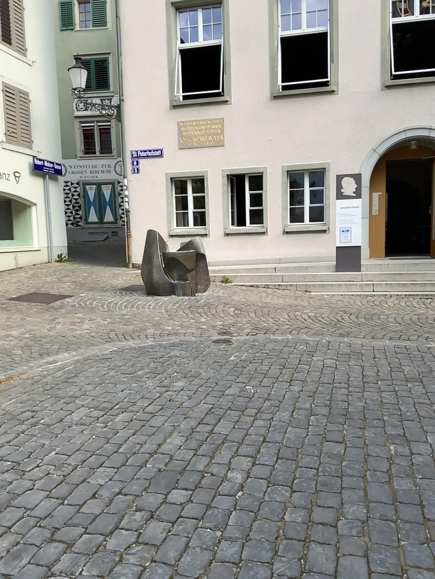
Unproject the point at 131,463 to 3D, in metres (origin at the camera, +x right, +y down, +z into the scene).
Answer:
(-0.50, 1.02, 2.78)

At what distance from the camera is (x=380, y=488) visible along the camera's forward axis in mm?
2475

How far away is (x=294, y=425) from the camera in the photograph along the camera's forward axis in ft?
10.7

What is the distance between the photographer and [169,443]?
303cm

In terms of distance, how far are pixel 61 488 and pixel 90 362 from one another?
2.42m

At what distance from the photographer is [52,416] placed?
3.48 metres

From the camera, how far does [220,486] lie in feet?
8.24

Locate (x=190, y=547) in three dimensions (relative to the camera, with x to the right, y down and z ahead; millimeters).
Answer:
(-119, 1106, 2049)

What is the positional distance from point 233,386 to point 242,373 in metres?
0.41

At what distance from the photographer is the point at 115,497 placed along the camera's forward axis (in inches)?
95.7

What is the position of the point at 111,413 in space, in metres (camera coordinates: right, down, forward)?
(-0.78, 0.92, 3.51)

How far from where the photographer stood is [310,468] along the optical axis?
8.80 ft

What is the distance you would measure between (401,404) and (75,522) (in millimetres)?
2451

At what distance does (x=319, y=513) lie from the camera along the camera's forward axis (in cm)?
227

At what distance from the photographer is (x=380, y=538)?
2.10 metres

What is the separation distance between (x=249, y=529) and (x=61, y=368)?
118 inches
